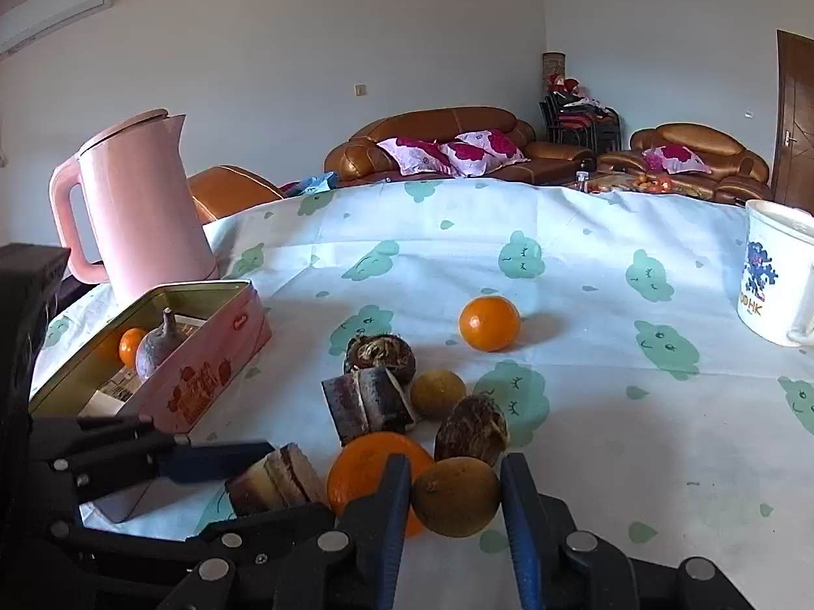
Input: Trimming the image from the bottom edge upward, which of the pink kettle or the bright orange at [488, 323] stays visible longer?
Output: the pink kettle
Input: If the camera image is displayed rotated a half-turn, which side, left or right, would the bright orange at [488, 323] be on relative to the pink kettle?
Output: left
Input: Along the image's horizontal, which way should someone push the pink kettle to move it toward the dark wrinkled fruit at [384, 350], right or left?
Output: right
Input: From the viewpoint of someone looking out from the camera, is the white mug on their left or right?
Output: right
Input: Going left to right through the image, is the bright orange at [488, 323] the first of the bright orange at [488, 323] and the white mug you would count?
Output: yes
